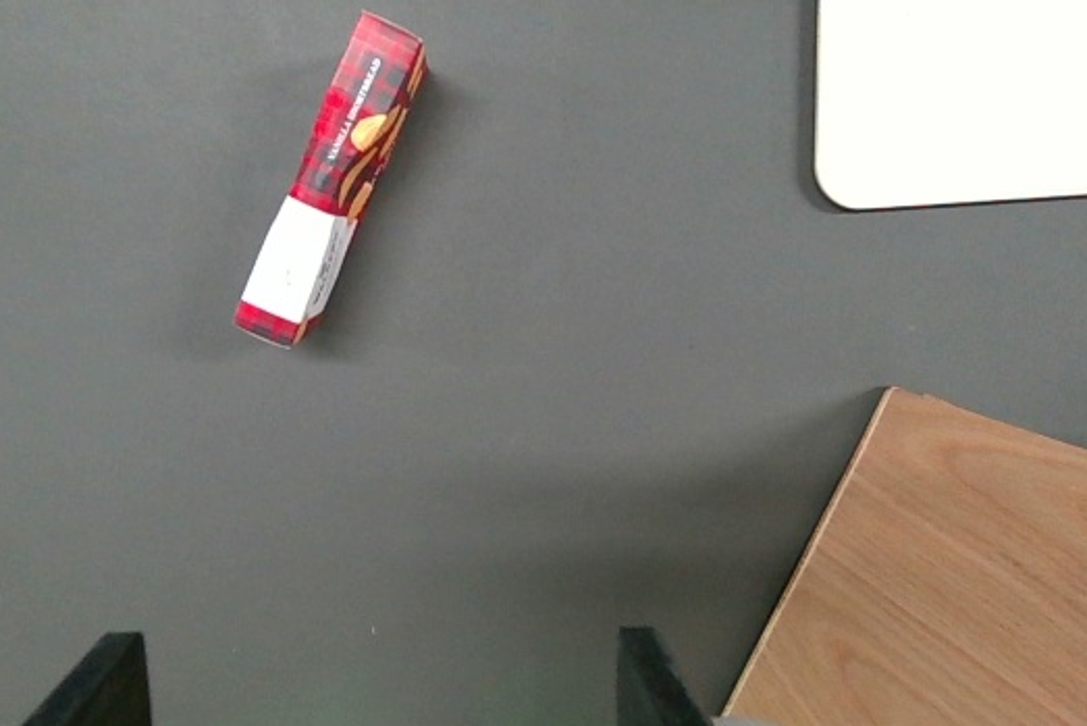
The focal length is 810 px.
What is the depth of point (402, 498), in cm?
64.5
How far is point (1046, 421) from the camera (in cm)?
63.1
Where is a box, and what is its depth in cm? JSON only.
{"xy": [377, 80], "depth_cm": 48.8}
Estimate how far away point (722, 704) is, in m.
0.680
